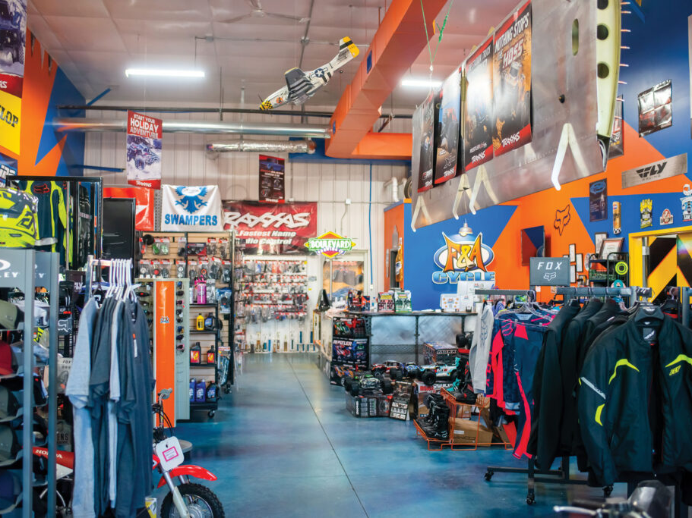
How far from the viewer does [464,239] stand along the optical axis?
40.5 ft

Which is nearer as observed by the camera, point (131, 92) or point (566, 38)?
point (566, 38)

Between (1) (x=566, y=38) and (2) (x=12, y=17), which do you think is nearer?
(1) (x=566, y=38)

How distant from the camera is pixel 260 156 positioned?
1271 centimetres

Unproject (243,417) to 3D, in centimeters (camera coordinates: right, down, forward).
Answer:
(-129, 199, 748)

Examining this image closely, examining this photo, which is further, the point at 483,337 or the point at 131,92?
the point at 131,92

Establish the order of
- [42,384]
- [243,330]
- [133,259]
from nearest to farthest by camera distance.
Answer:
[42,384]
[133,259]
[243,330]

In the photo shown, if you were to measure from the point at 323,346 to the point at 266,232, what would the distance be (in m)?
3.85

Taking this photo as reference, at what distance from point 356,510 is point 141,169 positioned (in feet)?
21.1

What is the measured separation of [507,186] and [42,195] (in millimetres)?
3479

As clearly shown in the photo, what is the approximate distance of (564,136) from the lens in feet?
8.01

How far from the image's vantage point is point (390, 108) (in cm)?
1366

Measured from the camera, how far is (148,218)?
1077cm

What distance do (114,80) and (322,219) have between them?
5.48m

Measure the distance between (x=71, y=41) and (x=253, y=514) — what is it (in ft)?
28.8

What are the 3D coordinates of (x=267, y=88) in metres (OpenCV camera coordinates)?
(-1.67, -3.60, 12.57)

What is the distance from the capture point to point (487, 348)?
4795 mm

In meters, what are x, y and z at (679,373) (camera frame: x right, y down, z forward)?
(1.65, 0.57, 2.94)

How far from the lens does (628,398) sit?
2.94 meters

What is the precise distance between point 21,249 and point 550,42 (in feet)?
9.30

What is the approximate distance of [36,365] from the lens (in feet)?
11.2

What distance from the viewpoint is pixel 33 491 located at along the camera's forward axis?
333cm

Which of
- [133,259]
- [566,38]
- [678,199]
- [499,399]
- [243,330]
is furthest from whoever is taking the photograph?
[243,330]
